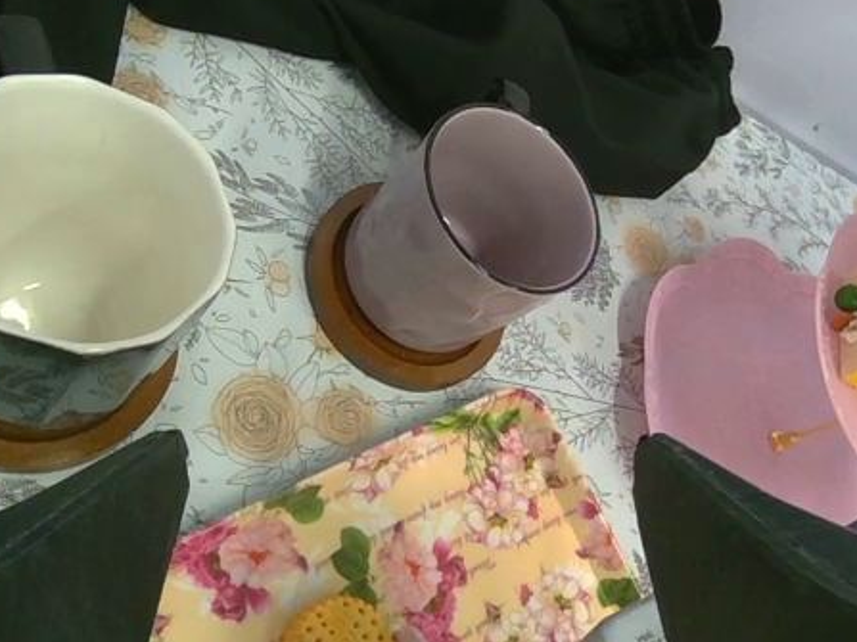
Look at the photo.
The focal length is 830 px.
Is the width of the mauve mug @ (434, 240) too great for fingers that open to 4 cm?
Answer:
yes
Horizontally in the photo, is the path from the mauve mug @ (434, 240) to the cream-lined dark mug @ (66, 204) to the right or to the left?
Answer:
left
